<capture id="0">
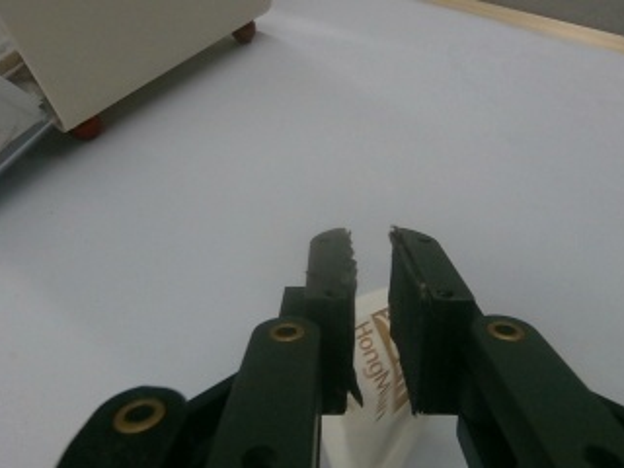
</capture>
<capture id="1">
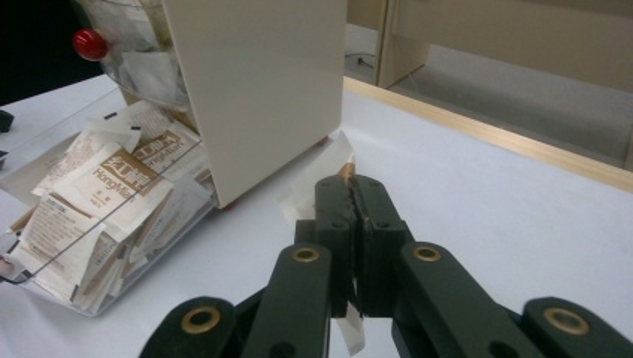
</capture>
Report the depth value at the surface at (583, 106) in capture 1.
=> 165.4 cm or so.
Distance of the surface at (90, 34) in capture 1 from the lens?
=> I'd estimate 18.9 cm.
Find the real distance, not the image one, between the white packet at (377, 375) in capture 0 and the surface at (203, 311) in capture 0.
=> Around 8.2 cm.
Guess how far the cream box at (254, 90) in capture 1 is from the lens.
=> Looks like 22.4 cm.
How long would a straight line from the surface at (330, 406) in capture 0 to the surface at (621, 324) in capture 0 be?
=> Roughly 13.4 cm.
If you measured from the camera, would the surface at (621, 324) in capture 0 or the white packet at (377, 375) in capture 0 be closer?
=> The white packet at (377, 375) in capture 0 is closer to the camera.
